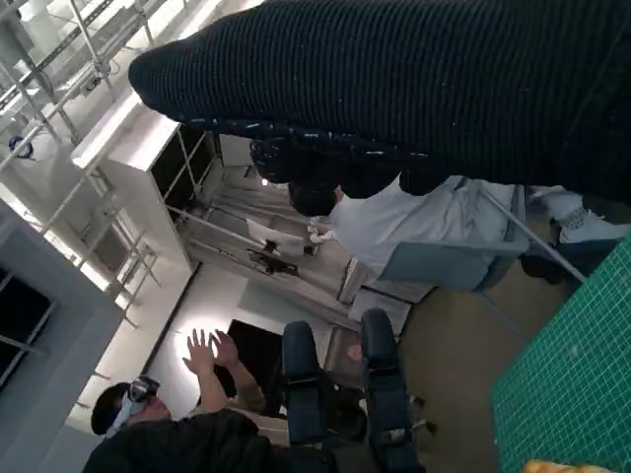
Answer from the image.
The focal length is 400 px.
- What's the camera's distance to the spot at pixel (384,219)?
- It's 131.9 centimetres away.
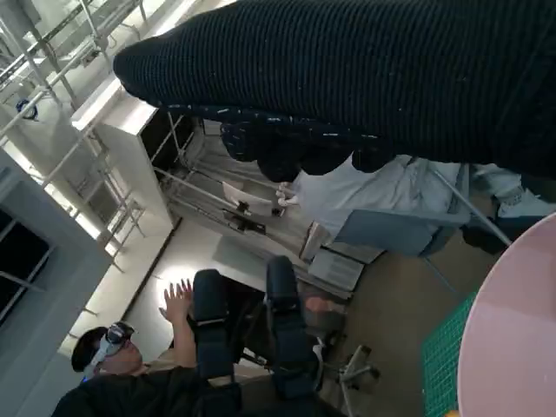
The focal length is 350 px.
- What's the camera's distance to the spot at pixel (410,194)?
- It's 129.7 centimetres away.
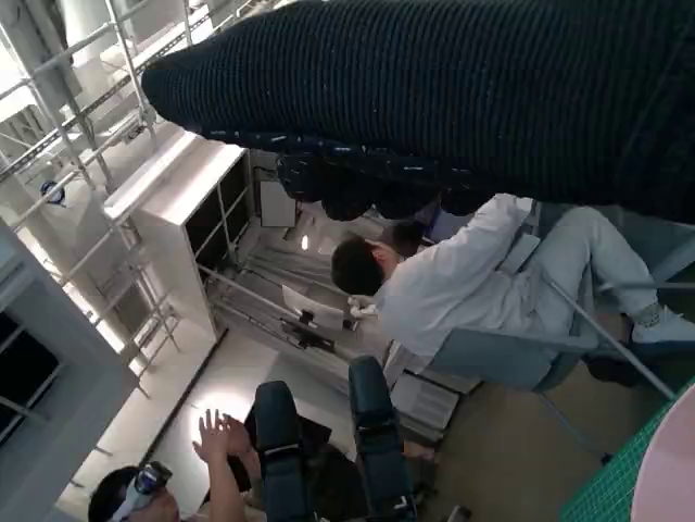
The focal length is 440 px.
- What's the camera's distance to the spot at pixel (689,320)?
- It's 113.4 centimetres away.
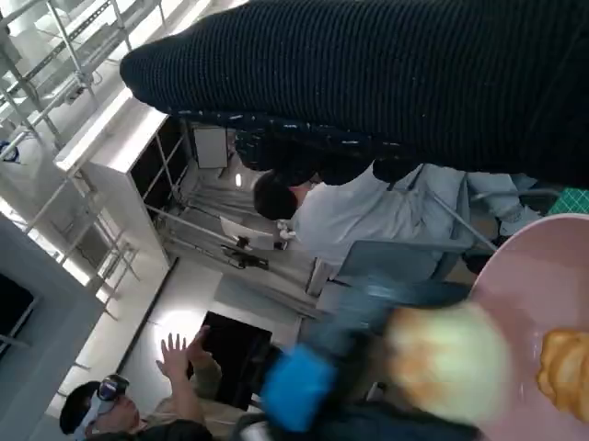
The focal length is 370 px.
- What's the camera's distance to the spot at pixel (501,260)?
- It's 28.1 centimetres away.
